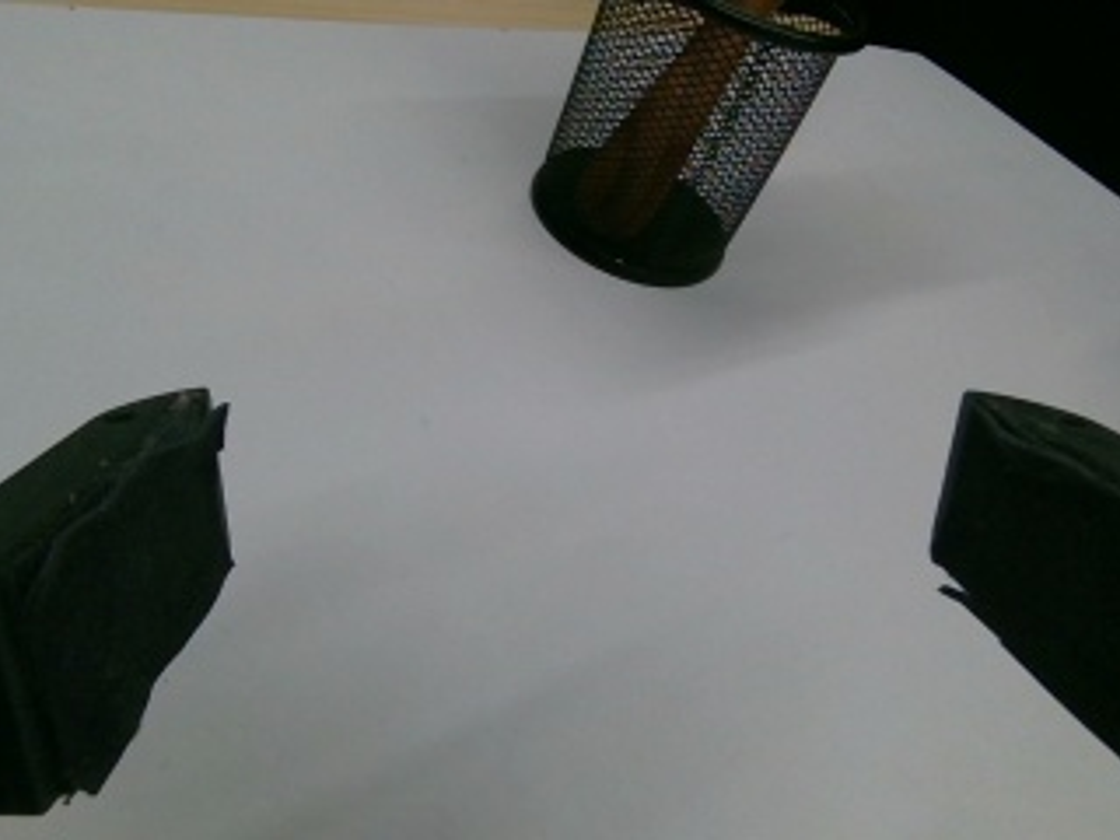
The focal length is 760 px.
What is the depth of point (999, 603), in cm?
8.3
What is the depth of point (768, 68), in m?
0.225
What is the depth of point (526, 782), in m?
0.159
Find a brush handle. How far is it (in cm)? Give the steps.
Position in the image: (673, 106)
Edges: (634, 109), (690, 146)
Size in pixels = √((690 − 634)² + (146 − 109)²) = 67 px
Actual size ≈ 2.2 cm
Distance = focal length × actual size / size in pixels = 760 × 2.2 / 67 = 25.0 cm
